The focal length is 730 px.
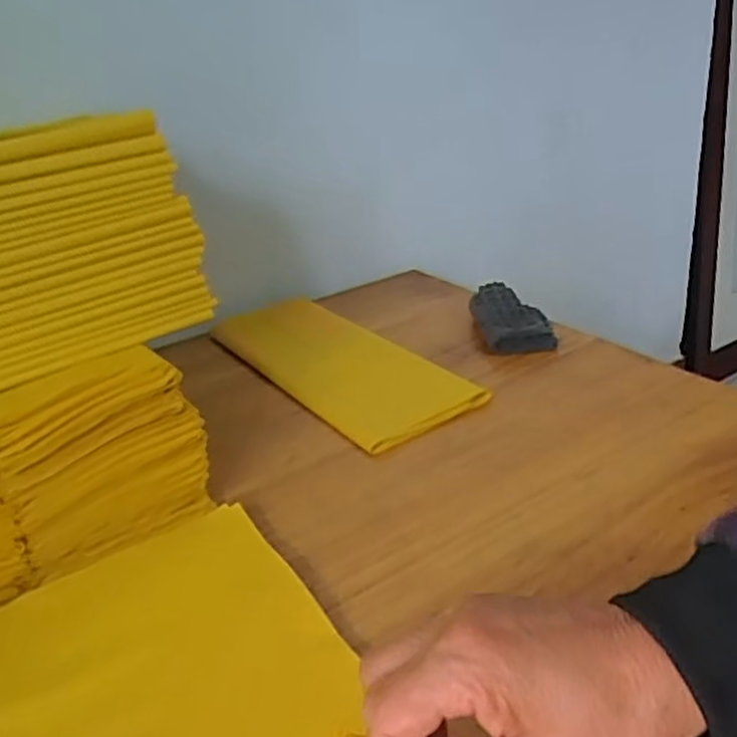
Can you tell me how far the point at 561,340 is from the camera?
2.269 feet

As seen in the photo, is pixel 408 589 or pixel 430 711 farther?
pixel 408 589

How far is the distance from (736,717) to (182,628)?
0.273m

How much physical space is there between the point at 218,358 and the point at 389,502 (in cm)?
31.6

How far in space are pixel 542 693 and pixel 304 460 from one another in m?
0.348

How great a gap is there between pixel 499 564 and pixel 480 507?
0.052 meters

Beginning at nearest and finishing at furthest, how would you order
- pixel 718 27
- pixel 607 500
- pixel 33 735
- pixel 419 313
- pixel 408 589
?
pixel 33 735 → pixel 408 589 → pixel 607 500 → pixel 419 313 → pixel 718 27

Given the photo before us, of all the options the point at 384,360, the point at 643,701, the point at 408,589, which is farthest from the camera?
the point at 384,360

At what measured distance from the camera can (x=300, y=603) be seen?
0.414 metres

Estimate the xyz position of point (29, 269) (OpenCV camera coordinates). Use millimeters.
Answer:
(-210, -61, 456)

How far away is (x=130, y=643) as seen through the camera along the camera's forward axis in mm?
393

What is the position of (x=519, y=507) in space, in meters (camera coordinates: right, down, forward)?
(0.100, 0.092, 0.486)

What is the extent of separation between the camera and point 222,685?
36.8 centimetres

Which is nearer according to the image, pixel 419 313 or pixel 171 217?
pixel 171 217

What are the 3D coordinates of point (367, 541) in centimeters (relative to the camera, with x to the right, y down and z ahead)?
(0.0, 11.1, 47.2)

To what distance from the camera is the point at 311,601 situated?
0.416 metres

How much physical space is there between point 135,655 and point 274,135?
26.24 inches

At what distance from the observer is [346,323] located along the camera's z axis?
2.504 ft

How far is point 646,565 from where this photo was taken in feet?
1.421

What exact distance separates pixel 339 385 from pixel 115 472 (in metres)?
0.229

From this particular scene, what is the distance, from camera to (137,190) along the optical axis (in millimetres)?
476

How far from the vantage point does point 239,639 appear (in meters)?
0.393

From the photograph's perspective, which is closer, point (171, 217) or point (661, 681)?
point (661, 681)
